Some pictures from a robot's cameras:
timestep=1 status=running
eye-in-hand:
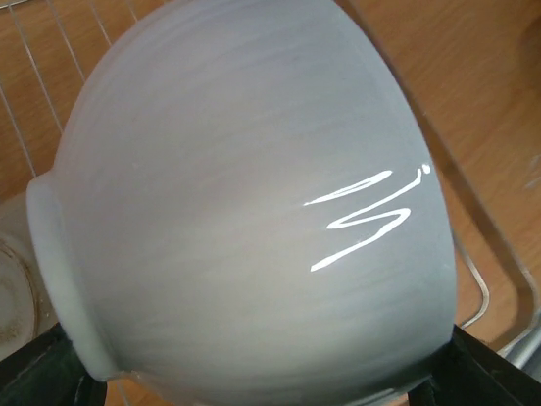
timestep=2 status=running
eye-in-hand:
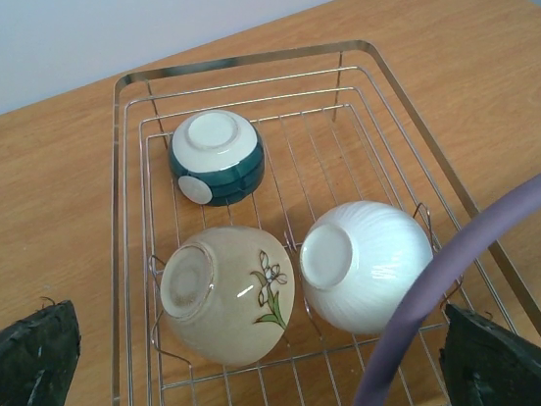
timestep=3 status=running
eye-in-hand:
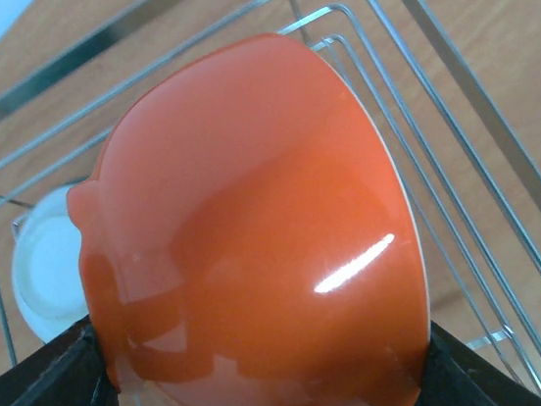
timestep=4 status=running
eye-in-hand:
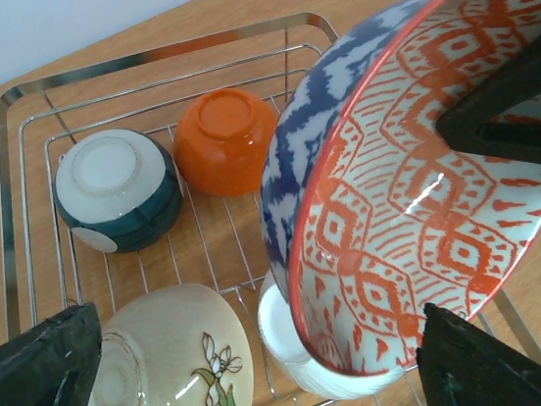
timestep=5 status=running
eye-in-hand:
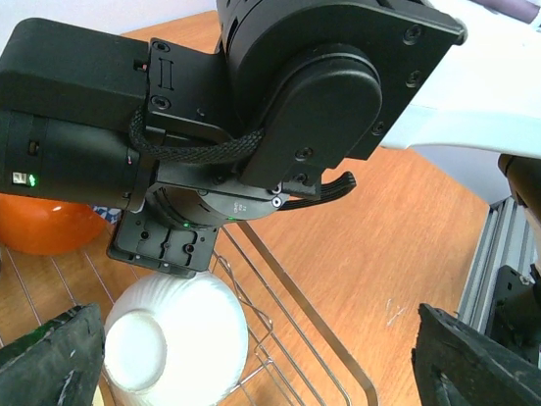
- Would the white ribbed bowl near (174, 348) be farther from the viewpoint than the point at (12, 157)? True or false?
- true
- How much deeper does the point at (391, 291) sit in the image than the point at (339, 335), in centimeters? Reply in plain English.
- The point at (391, 291) is farther from the camera than the point at (339, 335) by 7.0 centimetres.
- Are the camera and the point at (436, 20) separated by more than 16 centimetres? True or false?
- false
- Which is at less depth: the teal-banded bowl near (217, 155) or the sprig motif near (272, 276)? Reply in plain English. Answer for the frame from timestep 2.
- In the depth comparison of the teal-banded bowl near (217, 155) and the sprig motif near (272, 276), the closer one is the sprig motif.
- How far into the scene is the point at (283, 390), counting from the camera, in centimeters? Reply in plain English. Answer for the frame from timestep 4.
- The z-distance from the camera to the point at (283, 390) is 32.6 centimetres.
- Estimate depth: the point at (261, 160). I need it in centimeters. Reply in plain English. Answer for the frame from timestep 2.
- The point at (261, 160) has a depth from the camera of 42.9 centimetres.
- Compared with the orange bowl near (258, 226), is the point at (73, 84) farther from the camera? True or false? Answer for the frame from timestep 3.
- true
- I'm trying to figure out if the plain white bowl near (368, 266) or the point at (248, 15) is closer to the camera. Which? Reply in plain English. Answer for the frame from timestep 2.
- Of the two, the plain white bowl near (368, 266) and the point at (248, 15), the one nearest the camera is the plain white bowl near (368, 266).
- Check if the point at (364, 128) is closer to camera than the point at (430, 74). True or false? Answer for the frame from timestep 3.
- true
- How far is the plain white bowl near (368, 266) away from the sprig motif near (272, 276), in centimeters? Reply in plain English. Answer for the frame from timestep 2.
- The real-world distance between the plain white bowl near (368, 266) and the sprig motif near (272, 276) is approximately 7.2 centimetres.
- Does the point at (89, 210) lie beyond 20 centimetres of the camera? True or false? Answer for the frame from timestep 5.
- true
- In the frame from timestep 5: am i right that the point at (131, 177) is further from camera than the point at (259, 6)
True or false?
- true
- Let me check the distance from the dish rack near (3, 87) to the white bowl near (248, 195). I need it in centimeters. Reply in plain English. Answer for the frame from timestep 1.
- The vector from the dish rack near (3, 87) to the white bowl near (248, 195) has a length of 34.5 centimetres.
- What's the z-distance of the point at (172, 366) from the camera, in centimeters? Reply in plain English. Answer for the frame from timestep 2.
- The z-distance from the camera to the point at (172, 366) is 36.3 centimetres.
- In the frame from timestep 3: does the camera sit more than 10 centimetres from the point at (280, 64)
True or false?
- false
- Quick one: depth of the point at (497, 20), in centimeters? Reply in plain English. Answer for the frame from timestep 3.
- Relative to the camera, the point at (497, 20) sits at a depth of 24.0 centimetres.
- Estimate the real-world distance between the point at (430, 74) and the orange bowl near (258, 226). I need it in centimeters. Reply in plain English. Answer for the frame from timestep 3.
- The point at (430, 74) and the orange bowl near (258, 226) are 22.4 centimetres apart.
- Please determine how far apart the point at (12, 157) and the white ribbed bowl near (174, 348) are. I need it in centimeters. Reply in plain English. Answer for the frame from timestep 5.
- In the real scene, the point at (12, 157) and the white ribbed bowl near (174, 348) are separated by 17.3 centimetres, point to point.
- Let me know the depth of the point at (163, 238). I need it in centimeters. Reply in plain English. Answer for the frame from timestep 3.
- The range from the camera to the point at (163, 238) is 7.3 centimetres.
